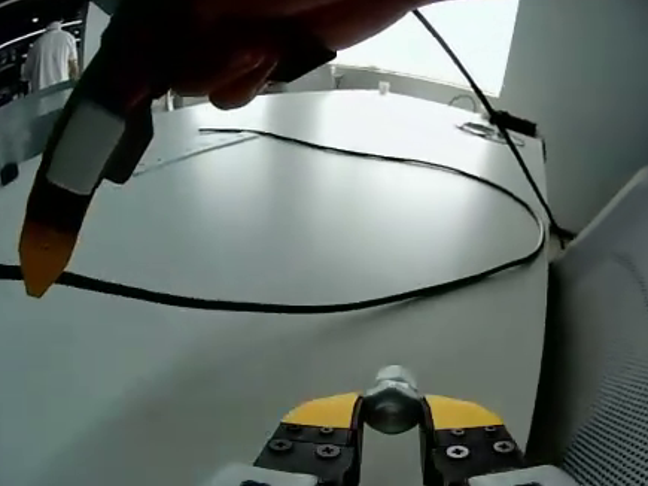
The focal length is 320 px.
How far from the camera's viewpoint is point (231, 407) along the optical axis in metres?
0.155

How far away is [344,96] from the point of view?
1.462 metres

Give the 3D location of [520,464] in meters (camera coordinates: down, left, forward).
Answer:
(0.054, -0.044, 0.051)

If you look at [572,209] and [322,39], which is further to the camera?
[572,209]

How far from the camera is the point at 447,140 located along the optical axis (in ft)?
2.544

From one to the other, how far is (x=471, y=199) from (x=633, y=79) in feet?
7.734

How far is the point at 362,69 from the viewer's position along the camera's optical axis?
8.521 ft

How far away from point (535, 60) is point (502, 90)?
0.378 meters

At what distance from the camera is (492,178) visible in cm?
54.1

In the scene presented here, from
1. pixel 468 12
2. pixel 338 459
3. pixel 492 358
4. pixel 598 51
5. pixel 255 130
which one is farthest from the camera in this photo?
pixel 468 12

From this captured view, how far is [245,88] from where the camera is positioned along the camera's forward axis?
0.115 m

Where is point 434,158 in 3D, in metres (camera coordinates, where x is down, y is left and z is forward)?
(-0.175, -0.219, 0.600)

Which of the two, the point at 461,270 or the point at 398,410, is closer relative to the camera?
the point at 398,410

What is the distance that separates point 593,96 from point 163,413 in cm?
266.1

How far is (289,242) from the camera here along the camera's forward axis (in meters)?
0.300

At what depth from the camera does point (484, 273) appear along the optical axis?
0.875 ft

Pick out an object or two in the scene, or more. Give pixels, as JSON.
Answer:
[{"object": "small round silver cable gland", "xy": [389, 400]}]

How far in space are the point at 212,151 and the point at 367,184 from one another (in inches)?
11.89
